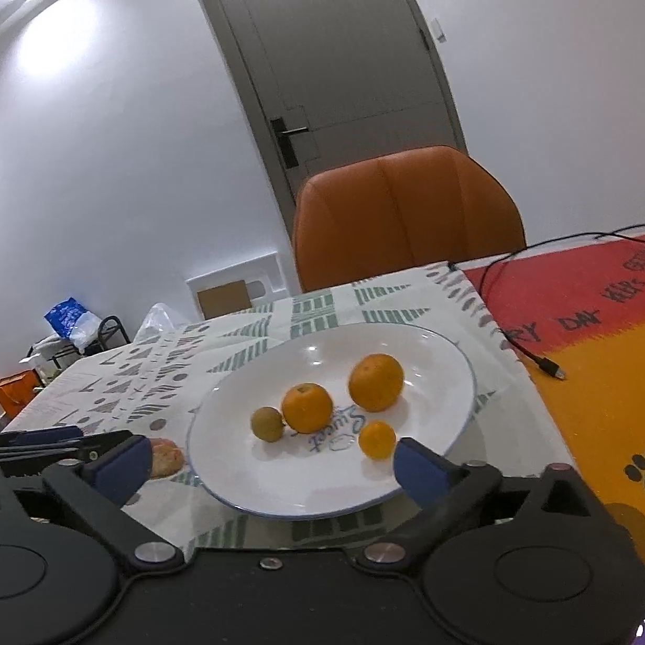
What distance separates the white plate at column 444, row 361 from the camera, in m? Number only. 0.264
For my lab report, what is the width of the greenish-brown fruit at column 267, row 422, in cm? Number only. 2.5
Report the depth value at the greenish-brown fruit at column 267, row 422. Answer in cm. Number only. 28.5
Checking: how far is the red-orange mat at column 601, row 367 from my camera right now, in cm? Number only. 23.2
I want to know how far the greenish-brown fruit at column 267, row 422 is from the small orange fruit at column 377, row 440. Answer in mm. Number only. 85
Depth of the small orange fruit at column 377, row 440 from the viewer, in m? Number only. 0.237
